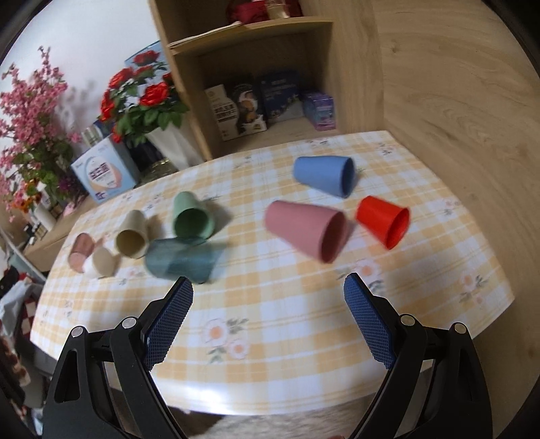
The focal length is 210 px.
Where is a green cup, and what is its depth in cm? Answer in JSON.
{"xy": [192, 218], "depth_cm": 37.7}
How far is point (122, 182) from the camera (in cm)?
68.4
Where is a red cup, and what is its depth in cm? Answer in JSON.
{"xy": [387, 220], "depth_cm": 24.0}
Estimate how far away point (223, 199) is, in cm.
43.8
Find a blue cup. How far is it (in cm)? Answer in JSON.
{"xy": [330, 174], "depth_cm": 33.2}
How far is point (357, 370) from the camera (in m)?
0.170
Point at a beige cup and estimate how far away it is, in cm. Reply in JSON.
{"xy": [132, 236], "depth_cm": 38.2}
